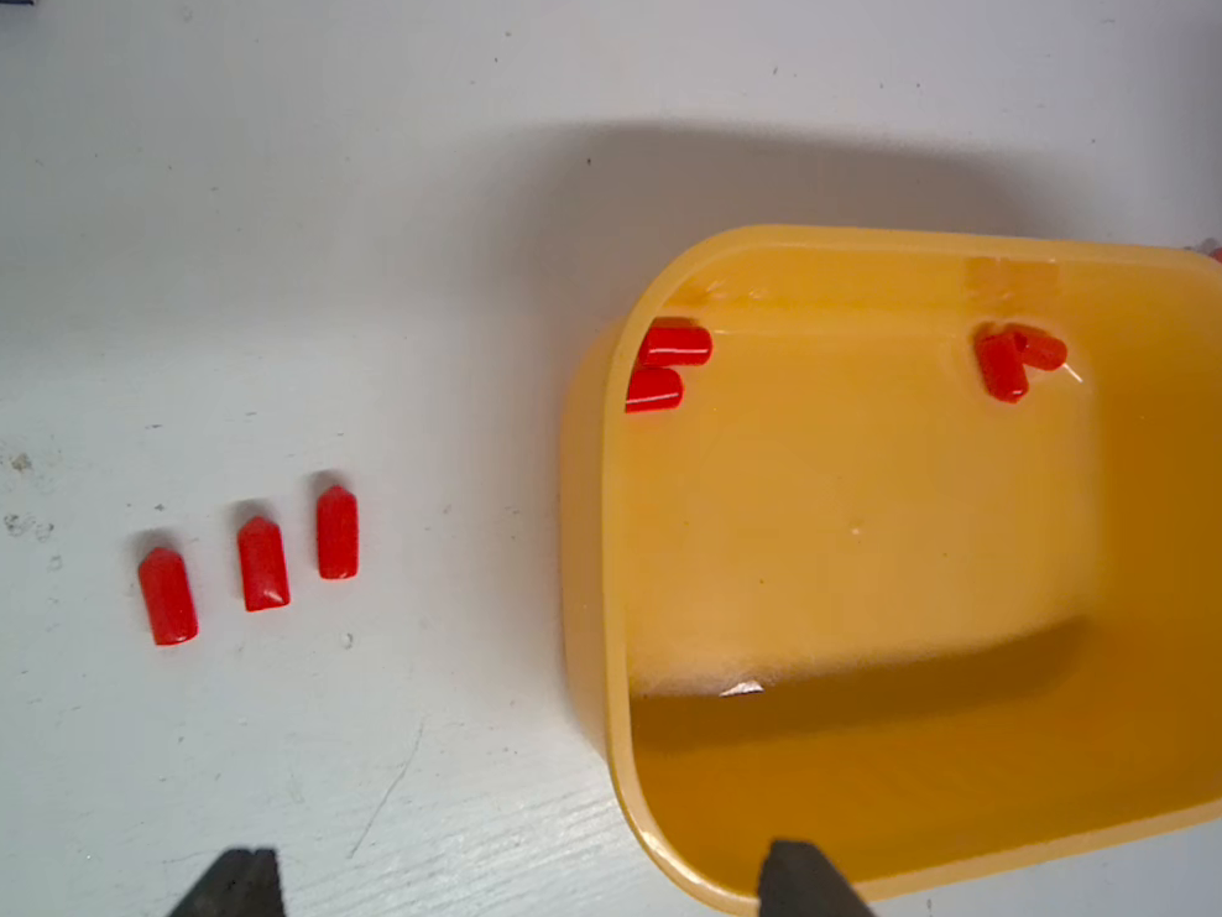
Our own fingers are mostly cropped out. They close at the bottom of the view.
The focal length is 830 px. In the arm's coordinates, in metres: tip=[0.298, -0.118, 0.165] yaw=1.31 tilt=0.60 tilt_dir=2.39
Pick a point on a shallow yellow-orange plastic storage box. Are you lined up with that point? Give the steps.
Shallow yellow-orange plastic storage box: at (931, 618)
Going straight down, the gripper lands at: (366, 631)
Offset right in the image ≈ 0.203 m
Offset up in the image ≈ -0.008 m
Image right, in the arm's axes = (cos(yaw), sin(yaw)) = (cos(1.31), sin(1.31)) = (0.258, 0.966)
Image up, in the arm's axes = (-sin(yaw), cos(yaw)) = (-0.966, 0.258)
Move = offset right × image right + offset up × image up = 0.203 × (0.258, 0.966) + (-0.008) × (-0.966, 0.258) = (0.060, 0.194) m
Target = tip + move = (0.298, -0.118) + (0.060, 0.194) = (0.358, 0.076) m
Length of the move = √(0.060² + 0.194²) = 0.203 m
Lined up (within 0.02 m)? 0.203 ≥ 0.02, so no
